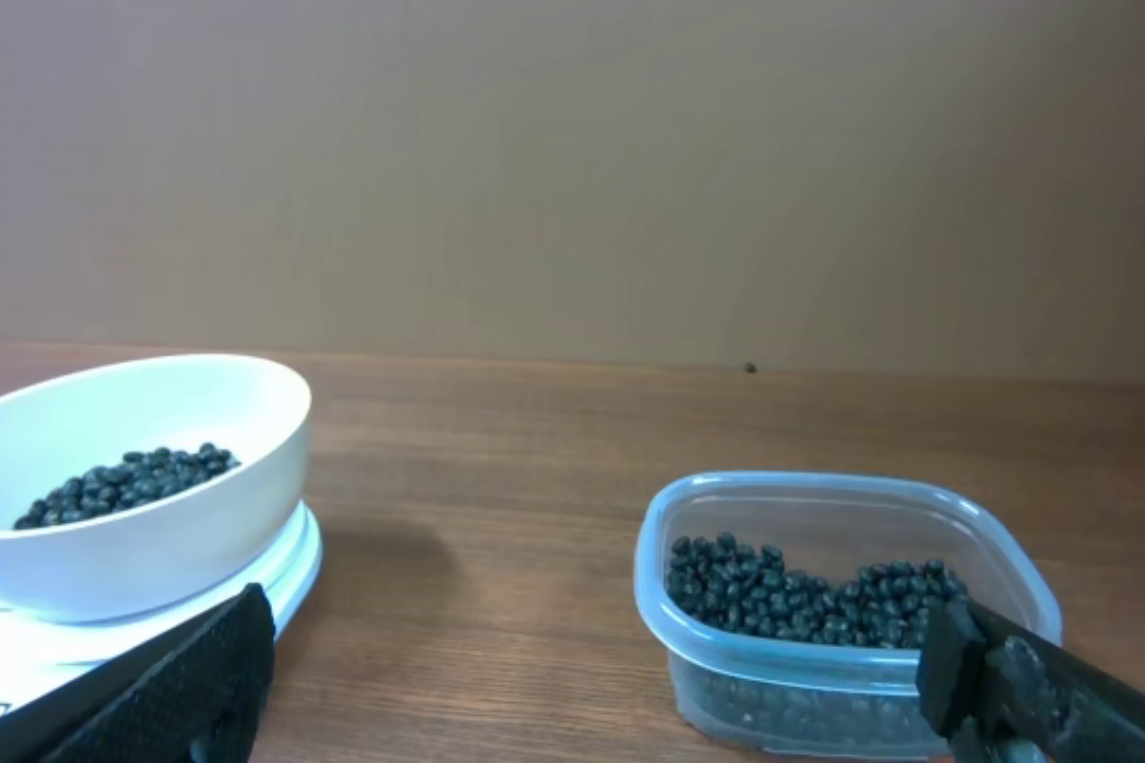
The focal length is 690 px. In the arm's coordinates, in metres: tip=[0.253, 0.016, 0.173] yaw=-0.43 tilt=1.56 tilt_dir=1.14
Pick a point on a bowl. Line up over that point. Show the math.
Bowl: at (113, 564)
Spot straight below the gripper: below the image
Gap right in the image ≈ -0.194 m
Gap up in the image ≈ 0.138 m
Image right, in the arm's axes = (cos(yaw), sin(yaw)) = (cos(-0.43), sin(-0.43)) = (0.909, -0.417)
Image up, in the arm's axes = (-sin(yaw), cos(yaw)) = (0.417, 0.909)
Move = gap right · image right + gap up · image up = -0.194 · (0.909, -0.417) + 0.138 · (0.417, 0.909) = (-0.119, 0.206) m
Goal = tip + move = (0.253, 0.016) + (-0.119, 0.206) = (0.134, 0.222) m
Distance to move = √((-0.119)² + 0.206²) = 0.238 m
Lined up already (within 0.02 m)? 0.238 ≥ 0.02, so no
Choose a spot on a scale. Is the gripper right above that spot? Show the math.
Scale: at (9, 655)
Spot straight below the gripper: below the image
Gap right in the image ≈ -0.254 m
Gap up in the image ≈ 0.140 m
Image right, in the arm's axes = (cos(yaw), sin(yaw)) = (cos(-0.43), sin(-0.43)) = (0.909, -0.417)
Image up, in the arm's axes = (-sin(yaw), cos(yaw)) = (0.417, 0.909)
Move = gap right · image right + gap up · image up = -0.254 · (0.909, -0.417) + 0.140 · (0.417, 0.909) = (-0.173, 0.233) m
Goal = tip + move = (0.253, 0.016) + (-0.173, 0.233) = (0.080, 0.249) m
Distance to move = √((-0.173)² + 0.233²) = 0.290 m
Lined up (within 0.02 m)? 0.290 ≥ 0.02, so no
